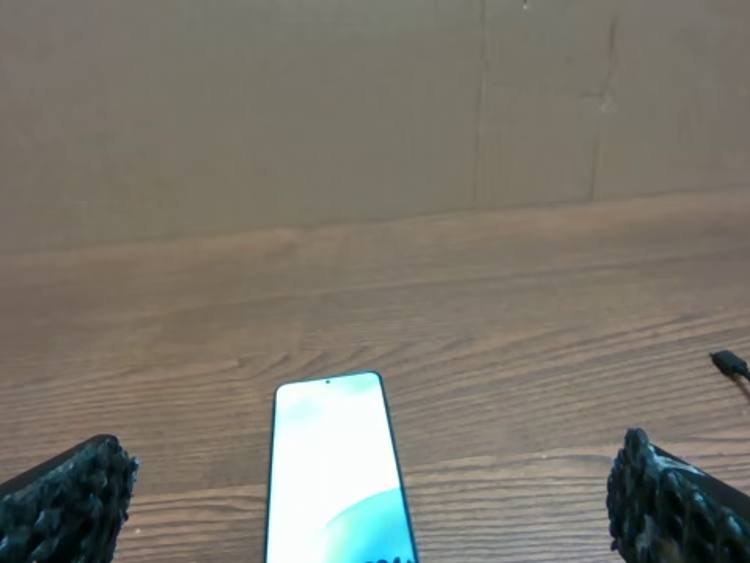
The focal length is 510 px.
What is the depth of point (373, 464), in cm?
29.6
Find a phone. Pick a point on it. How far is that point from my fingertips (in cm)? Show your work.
Where the fingertips would meet: pixel (371, 465), depth ≈ 9.5 cm
Phone: pixel (338, 518), depth ≈ 26.7 cm
Ahead = object depth - fingertip depth = 26.7 - 9.5 = 17.2 cm
Right of the fingertips ≈ -1.9 cm
Down from the fingertips ≈ 8.9 cm
Distance = sqrt(ahead^2 + right^2 + down^2) = sqrt(17.2^2 + (-1.9)^2 + 8.9^2) = 19.5 cm
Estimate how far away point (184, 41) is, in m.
0.526
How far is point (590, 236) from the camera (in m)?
0.551
